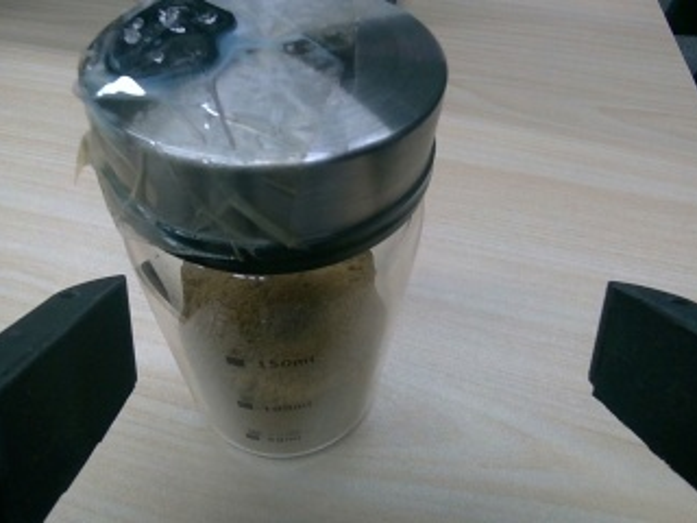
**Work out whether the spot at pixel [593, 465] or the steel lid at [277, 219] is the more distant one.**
the spot at pixel [593, 465]

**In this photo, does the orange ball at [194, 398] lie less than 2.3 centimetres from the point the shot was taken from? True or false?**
orange ball not found

